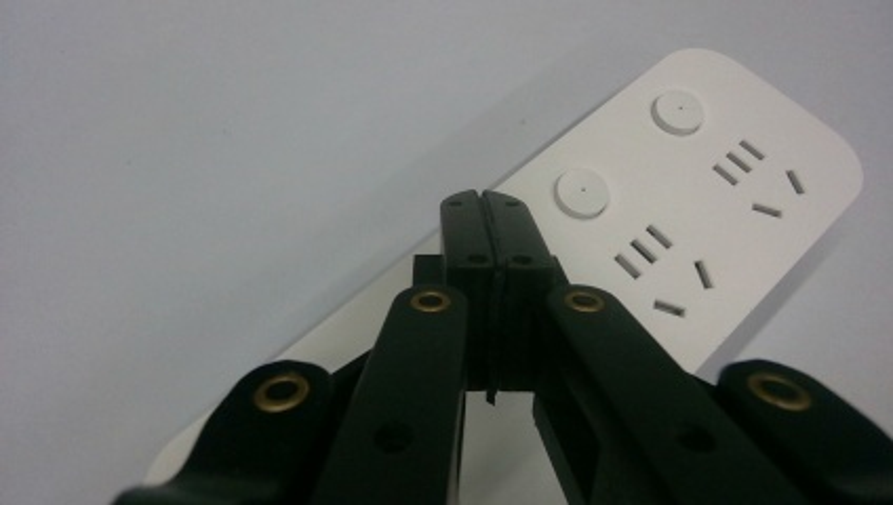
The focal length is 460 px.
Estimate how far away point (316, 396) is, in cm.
6.0
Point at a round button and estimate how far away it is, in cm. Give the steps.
Pixel: (580, 192)
Endpoints: (562, 174), (600, 211)
Size in the image = √((600 − 562)² + (211 − 174)²) = 53 px
True size ≈ 1.4 cm
Depth = focal length × true size / size in the image = 460 × 1.4 / 53 = 12.2 cm
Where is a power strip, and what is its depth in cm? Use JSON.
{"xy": [727, 198], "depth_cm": 12.6}
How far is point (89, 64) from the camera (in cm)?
18.1
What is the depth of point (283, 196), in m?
0.159
